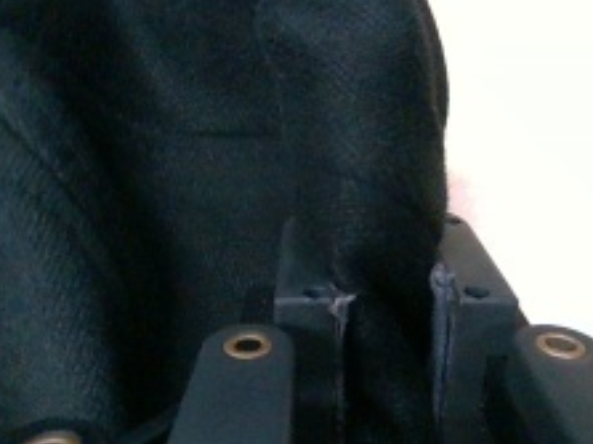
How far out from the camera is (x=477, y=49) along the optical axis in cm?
23.0

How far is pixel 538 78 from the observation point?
0.713ft

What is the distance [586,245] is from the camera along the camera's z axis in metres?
0.187

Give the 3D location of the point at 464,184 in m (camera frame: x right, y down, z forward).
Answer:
(0.060, -0.013, 0.206)

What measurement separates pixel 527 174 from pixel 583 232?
2.8cm

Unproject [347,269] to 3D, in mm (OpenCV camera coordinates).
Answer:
(8, 7, 86)

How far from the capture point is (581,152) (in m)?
0.201

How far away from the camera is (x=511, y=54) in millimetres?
225

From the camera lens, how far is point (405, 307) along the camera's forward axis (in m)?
0.090

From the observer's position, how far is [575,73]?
8.44 inches

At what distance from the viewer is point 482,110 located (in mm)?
217

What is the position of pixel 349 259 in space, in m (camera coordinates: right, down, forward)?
(0.008, 0.006, 0.086)

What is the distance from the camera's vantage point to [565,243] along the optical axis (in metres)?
0.189

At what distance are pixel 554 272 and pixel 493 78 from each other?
8.1 centimetres
